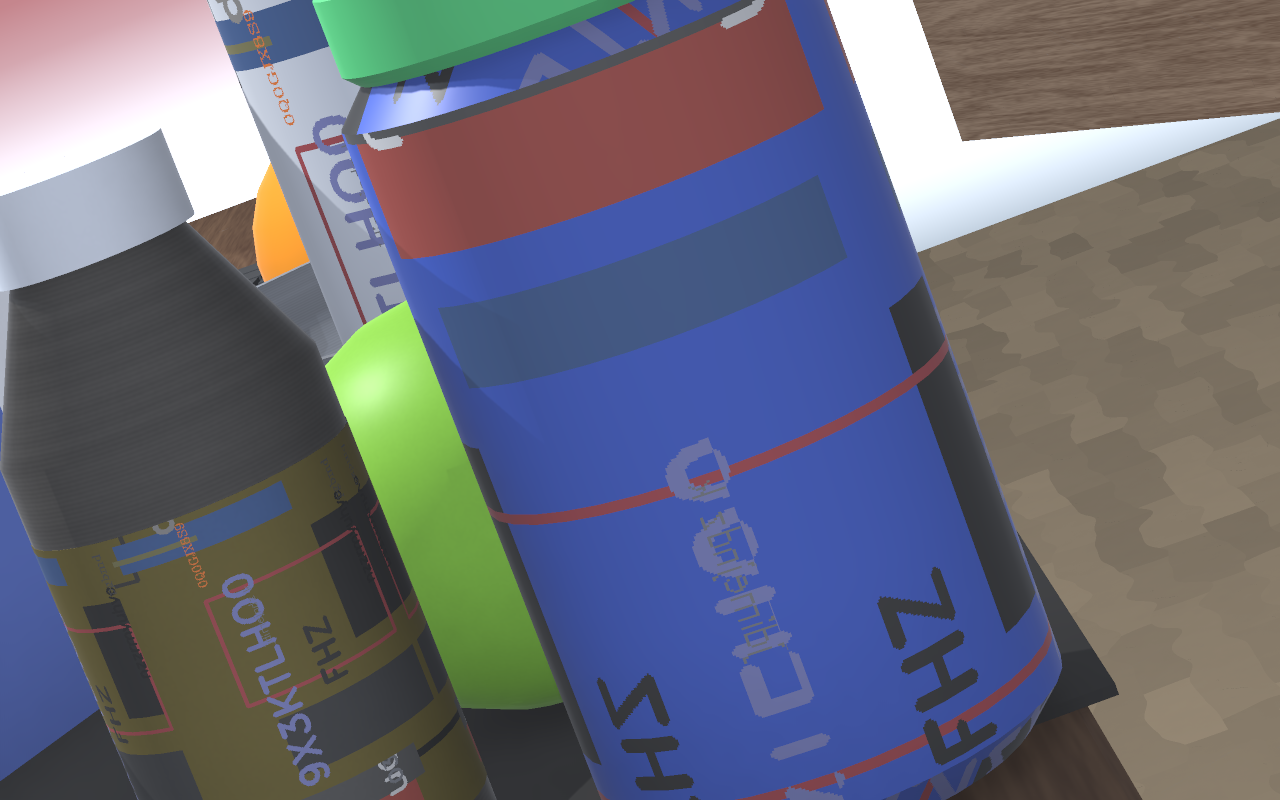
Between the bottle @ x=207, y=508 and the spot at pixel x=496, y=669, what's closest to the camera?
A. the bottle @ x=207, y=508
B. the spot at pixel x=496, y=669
A.
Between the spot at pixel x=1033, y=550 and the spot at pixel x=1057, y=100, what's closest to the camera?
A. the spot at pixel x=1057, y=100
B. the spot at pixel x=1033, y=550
B.
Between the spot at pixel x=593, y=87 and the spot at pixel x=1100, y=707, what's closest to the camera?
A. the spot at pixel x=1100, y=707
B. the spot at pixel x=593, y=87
B.
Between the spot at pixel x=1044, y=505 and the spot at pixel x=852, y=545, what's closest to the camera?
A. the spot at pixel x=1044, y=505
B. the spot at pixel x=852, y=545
B.
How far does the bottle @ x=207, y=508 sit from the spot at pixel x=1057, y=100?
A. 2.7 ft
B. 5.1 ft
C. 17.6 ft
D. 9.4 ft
C.
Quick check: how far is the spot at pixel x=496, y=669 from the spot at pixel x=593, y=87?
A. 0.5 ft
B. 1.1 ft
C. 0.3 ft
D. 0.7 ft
A.
